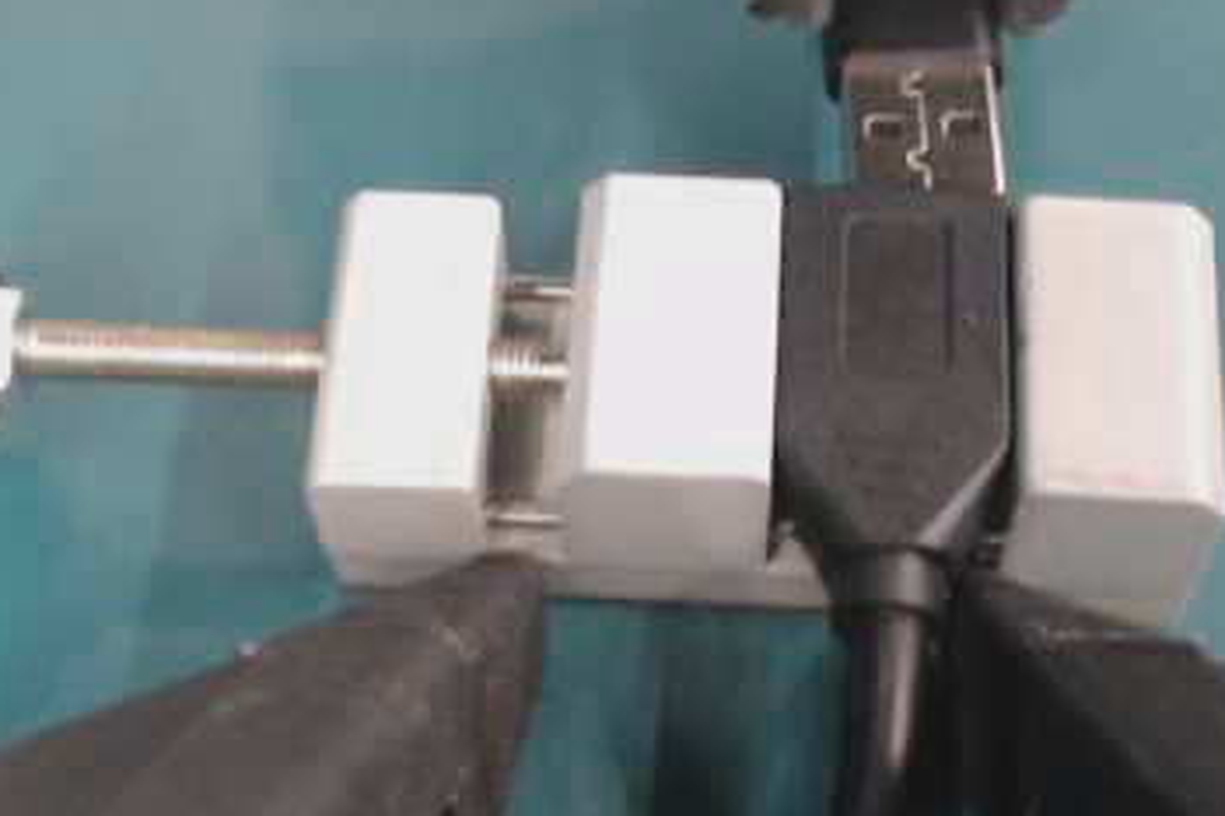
The breadth of the white clamp block seen at (680, 365) is about 1.4 cm.
Lengthwise, the white clamp block seen at (680, 365) comes in at around 2.7 cm.
